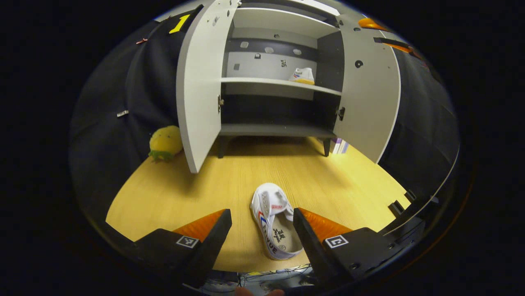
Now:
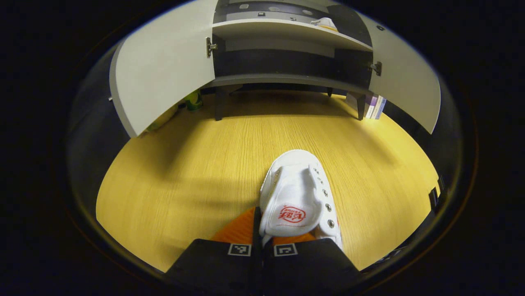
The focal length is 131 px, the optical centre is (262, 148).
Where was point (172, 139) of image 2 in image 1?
[187, 169]
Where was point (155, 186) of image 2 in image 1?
[179, 200]
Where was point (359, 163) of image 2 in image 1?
[317, 188]
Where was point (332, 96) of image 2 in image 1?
[307, 137]
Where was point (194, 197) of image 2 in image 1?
[210, 207]
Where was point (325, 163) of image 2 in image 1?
[291, 189]
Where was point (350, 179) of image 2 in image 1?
[308, 198]
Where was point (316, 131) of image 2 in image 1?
[288, 168]
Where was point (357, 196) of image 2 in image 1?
[312, 208]
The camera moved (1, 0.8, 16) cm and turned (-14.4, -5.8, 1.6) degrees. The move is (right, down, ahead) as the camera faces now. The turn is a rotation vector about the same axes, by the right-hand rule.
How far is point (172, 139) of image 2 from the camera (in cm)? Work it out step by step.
In image 1: (187, 169)
Lens distortion: too large to triangulate
Estimated depth ≈ 28.7 cm
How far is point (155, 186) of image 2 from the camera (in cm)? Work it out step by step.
In image 1: (179, 200)
Lens distortion: too large to triangulate
Estimated depth ≈ 18.2 cm
